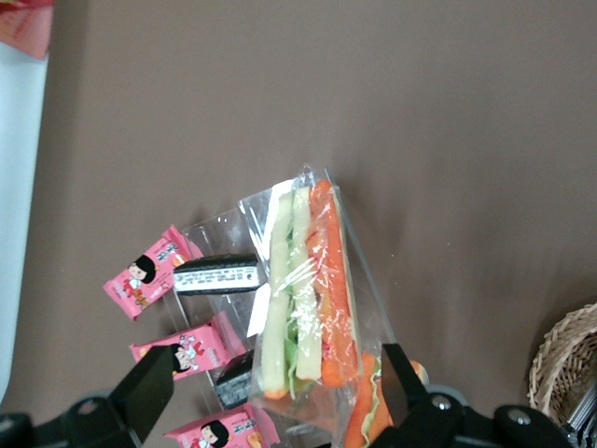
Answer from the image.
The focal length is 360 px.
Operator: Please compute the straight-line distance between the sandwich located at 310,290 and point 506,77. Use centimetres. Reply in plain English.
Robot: Measured point to point, the sandwich located at 310,290 and point 506,77 are 34.9cm apart.
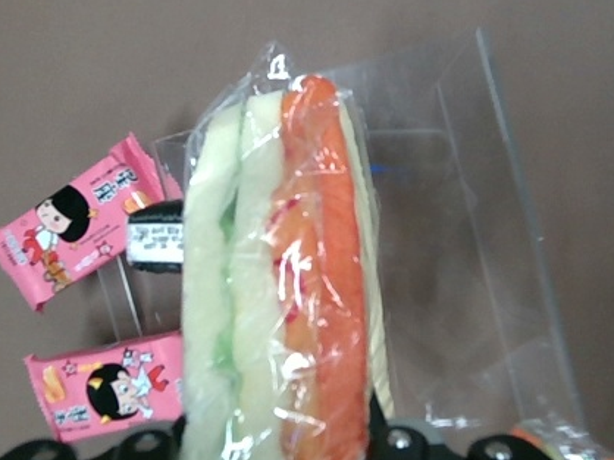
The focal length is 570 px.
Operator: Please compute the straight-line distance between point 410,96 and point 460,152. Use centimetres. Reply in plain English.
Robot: Measured point to point, point 410,96 and point 460,152 are 4.7cm apart.
